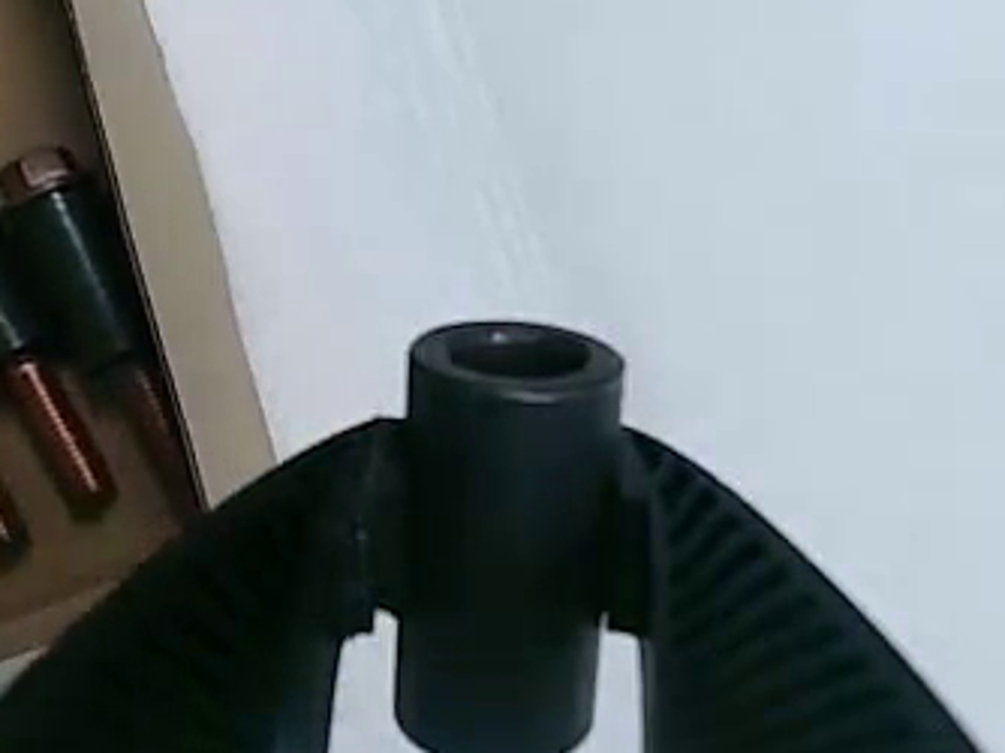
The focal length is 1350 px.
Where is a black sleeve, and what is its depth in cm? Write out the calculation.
Position in the image: (510, 591)
Edge pixels: (410, 542), (620, 551)
Apparent size = sqrt((620 - 410)^2 + (551 - 542)^2) = 210 px
True size ≈ 2.1 cm
Distance = focal length * true size / apparent size = 1350 * 2.1 / 210 = 13.5 cm
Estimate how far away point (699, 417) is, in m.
0.259
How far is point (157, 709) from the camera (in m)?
0.093
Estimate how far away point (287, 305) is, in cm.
26.8
